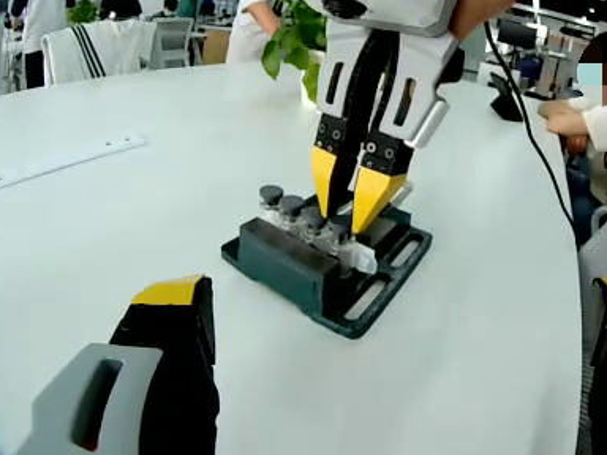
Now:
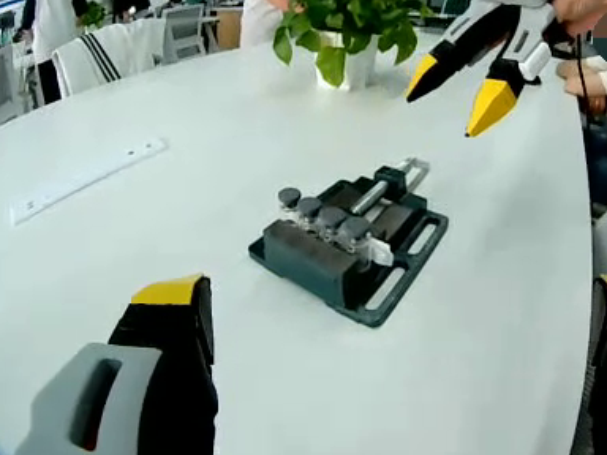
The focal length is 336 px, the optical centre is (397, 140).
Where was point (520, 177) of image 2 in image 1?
[503, 202]
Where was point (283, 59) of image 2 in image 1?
[270, 73]
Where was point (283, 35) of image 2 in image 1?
[273, 50]
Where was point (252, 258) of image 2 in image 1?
[224, 258]
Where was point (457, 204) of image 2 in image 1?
[440, 222]
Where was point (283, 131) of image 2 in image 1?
[265, 142]
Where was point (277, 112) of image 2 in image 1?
[260, 124]
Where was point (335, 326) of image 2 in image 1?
[314, 333]
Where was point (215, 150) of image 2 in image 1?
[195, 152]
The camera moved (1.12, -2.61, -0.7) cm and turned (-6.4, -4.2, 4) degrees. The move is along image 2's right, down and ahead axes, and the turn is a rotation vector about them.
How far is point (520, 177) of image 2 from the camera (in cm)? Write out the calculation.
Same point in image 1: (503, 202)
Lens distortion: too large to triangulate
Depth ≈ 44.1 cm
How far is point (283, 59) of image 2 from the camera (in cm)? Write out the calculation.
Same point in image 1: (270, 73)
Lens distortion: too large to triangulate
Depth ≈ 67.1 cm
